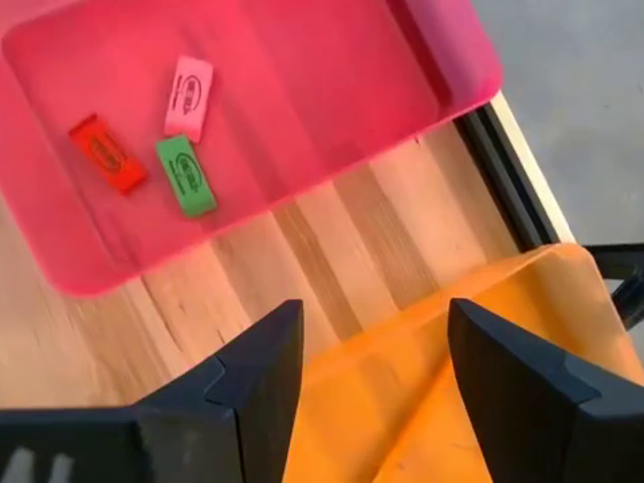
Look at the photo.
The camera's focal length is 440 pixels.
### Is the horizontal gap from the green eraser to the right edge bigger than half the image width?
yes

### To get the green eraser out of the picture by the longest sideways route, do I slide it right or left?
right

